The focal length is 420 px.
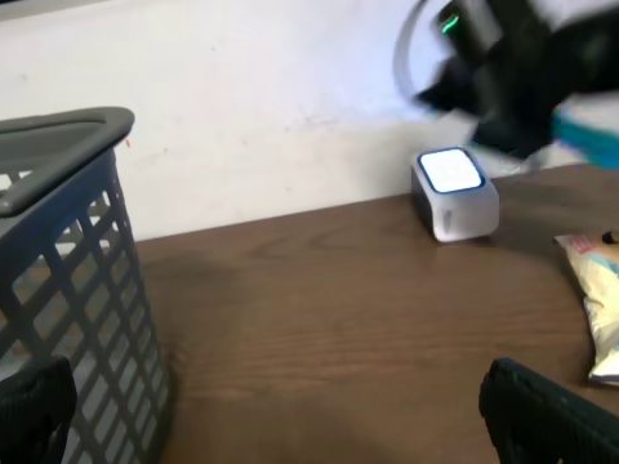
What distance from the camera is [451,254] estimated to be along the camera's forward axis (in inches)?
21.50

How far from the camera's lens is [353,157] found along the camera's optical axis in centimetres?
65.7

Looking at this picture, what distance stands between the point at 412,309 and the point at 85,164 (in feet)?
1.200

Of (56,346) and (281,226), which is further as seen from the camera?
(281,226)

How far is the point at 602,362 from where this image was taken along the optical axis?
352 millimetres

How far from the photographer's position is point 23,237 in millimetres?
177

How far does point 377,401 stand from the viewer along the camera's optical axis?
37.7 centimetres

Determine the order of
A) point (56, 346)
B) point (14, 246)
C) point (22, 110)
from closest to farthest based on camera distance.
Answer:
point (14, 246) → point (56, 346) → point (22, 110)

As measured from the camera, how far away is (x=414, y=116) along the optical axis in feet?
2.087

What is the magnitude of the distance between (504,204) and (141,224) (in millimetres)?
562

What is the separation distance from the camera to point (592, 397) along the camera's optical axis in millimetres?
360

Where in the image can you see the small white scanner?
[455,193]

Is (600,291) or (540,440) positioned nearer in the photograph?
(540,440)

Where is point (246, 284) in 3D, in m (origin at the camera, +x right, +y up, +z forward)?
(-0.083, -0.068, 0.545)

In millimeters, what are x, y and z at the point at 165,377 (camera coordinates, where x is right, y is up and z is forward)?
(-126, -127, 357)

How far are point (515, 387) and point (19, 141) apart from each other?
1.169 feet

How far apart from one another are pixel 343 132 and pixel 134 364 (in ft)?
1.490

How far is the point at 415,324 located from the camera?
45.2 cm
